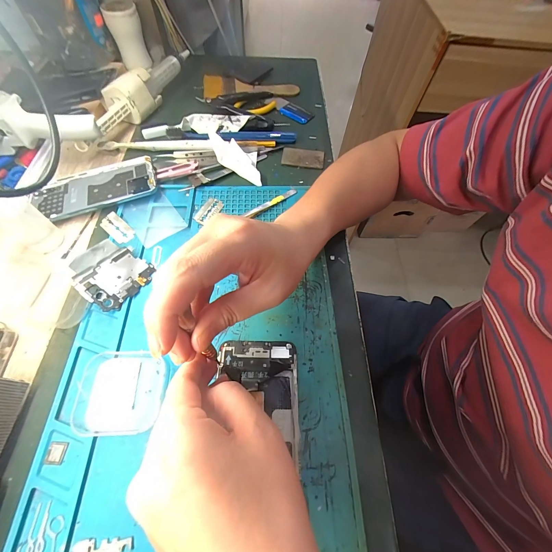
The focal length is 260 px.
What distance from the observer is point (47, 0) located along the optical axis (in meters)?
0.371

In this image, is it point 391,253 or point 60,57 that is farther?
point 391,253

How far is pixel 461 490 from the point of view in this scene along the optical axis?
0.337m

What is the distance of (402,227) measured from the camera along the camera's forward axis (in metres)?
1.250

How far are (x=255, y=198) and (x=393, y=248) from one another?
1071 mm

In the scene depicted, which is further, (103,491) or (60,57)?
(60,57)

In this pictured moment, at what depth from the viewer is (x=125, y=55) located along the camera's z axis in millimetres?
462

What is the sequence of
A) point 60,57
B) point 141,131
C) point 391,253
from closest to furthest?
point 141,131 → point 60,57 → point 391,253

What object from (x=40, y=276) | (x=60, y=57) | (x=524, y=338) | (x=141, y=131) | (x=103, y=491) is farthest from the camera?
(x=60, y=57)

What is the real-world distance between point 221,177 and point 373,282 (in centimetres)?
96.8

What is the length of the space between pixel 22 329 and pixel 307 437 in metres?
0.288

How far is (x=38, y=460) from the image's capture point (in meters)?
0.199

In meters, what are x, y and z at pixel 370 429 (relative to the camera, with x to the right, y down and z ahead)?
(0.080, 0.130, 0.220)

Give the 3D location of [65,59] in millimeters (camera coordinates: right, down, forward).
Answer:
(-346, -356, 425)

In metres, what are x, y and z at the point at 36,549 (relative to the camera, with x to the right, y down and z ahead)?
(-0.165, 0.188, 0.178)

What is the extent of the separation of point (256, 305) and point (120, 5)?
58.5cm

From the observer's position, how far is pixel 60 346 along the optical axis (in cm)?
24.6

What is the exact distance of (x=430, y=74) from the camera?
1.971ft

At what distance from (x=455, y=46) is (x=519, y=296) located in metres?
0.614

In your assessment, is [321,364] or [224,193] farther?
[224,193]

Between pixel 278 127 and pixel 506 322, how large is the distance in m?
0.381

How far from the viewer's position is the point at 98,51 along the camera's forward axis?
43.7cm

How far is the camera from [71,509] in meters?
0.188
